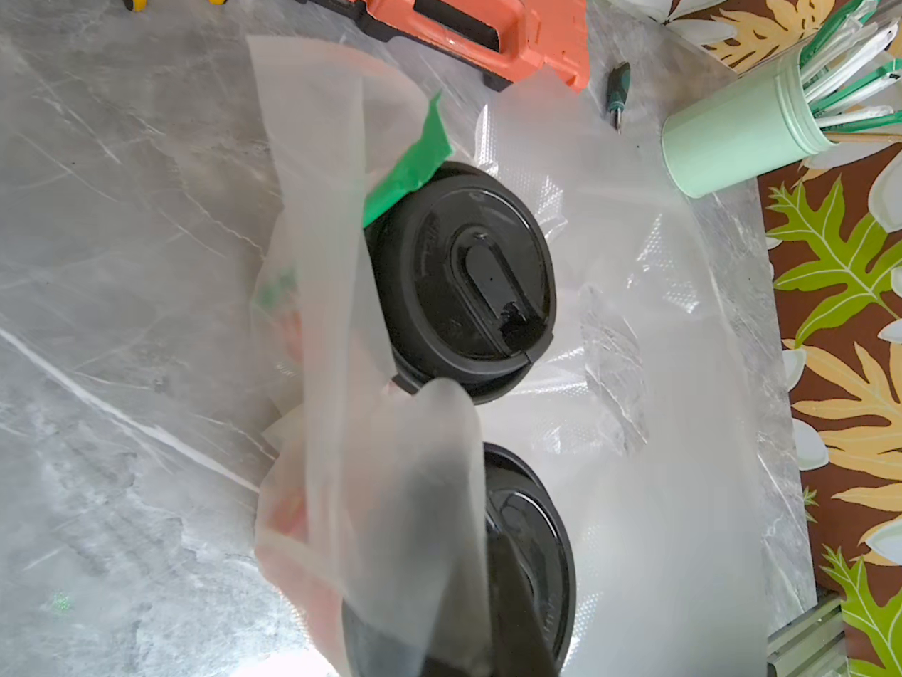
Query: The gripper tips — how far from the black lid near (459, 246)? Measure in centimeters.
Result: 10.1 cm
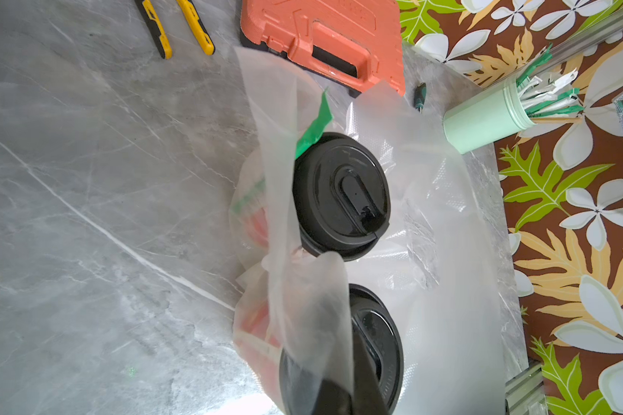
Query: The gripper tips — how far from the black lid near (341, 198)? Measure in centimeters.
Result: 9.1 cm
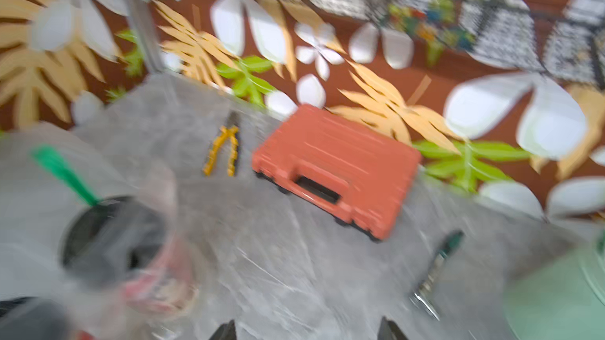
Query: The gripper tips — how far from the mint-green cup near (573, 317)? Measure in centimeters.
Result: 36.9 cm
